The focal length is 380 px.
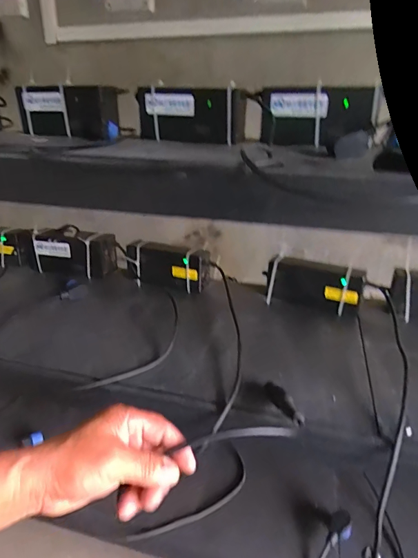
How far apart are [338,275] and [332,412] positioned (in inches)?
11.89

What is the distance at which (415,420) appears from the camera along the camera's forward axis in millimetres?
469

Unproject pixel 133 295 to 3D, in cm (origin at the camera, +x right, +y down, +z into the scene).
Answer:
(-15.0, 3.4, 76.5)

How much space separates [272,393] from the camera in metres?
0.482

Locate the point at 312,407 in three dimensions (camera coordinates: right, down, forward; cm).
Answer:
(13.1, 16.3, 49.0)

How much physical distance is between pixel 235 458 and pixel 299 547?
17.3 cm

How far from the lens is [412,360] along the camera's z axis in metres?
0.585

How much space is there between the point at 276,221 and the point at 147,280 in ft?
1.540

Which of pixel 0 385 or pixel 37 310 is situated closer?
pixel 0 385

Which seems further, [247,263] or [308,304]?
[247,263]

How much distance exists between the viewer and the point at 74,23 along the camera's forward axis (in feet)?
3.861

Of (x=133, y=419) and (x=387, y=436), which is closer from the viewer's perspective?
(x=133, y=419)

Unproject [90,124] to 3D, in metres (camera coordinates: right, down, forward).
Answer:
(-0.225, -0.292, 0.727)

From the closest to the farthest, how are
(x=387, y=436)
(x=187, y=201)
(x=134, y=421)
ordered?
1. (x=134, y=421)
2. (x=187, y=201)
3. (x=387, y=436)

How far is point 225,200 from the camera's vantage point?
371 millimetres

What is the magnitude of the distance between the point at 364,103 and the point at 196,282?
425mm

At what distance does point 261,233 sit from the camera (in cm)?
146.8

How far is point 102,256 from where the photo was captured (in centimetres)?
81.1

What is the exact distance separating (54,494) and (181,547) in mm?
408

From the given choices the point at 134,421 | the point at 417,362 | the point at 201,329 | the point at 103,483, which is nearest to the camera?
the point at 103,483

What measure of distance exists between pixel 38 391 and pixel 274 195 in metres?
0.450

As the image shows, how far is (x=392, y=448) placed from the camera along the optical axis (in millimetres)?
432

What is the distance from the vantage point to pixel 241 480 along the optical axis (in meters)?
0.705
